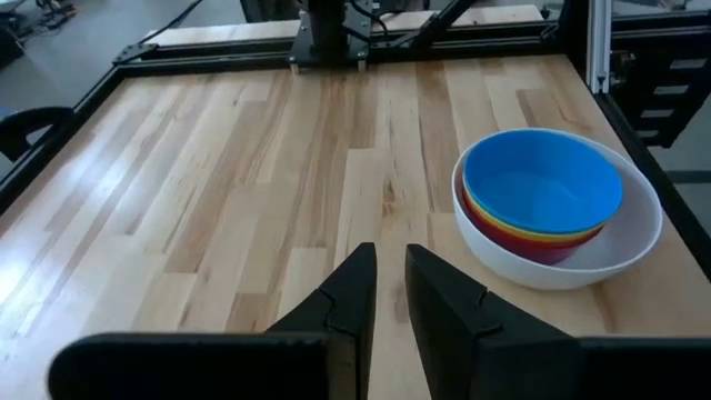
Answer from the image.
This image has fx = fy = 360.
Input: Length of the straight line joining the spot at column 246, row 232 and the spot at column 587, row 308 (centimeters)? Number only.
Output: 32.1
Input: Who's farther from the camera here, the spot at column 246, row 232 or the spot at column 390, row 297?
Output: spot at column 246, row 232
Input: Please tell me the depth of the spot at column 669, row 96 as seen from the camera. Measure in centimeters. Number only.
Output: 57.5
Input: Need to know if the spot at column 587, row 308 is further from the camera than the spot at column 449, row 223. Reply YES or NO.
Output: NO.
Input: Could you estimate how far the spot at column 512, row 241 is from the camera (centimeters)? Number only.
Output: 27.9
